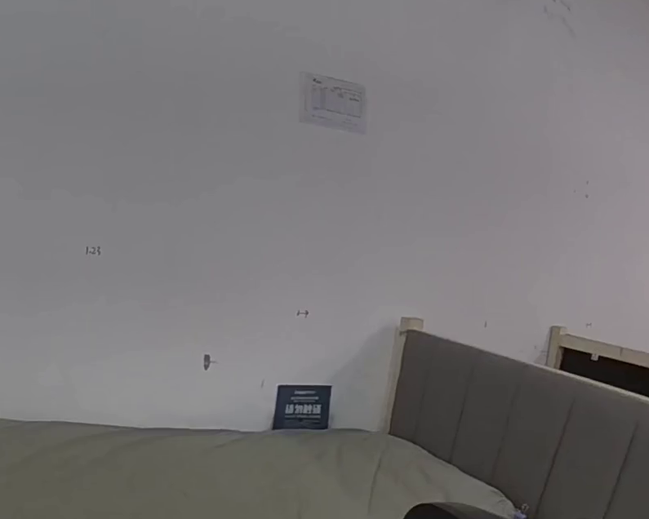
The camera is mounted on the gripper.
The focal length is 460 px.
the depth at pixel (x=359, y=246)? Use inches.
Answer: 57.1 inches
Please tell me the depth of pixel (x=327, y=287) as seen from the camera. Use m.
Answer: 1.404 meters
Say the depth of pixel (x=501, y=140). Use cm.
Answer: 173.3 centimeters
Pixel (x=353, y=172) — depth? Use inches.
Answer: 56.8 inches
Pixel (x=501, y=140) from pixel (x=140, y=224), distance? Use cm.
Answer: 136.6 centimeters
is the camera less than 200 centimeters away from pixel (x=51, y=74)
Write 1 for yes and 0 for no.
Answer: 1
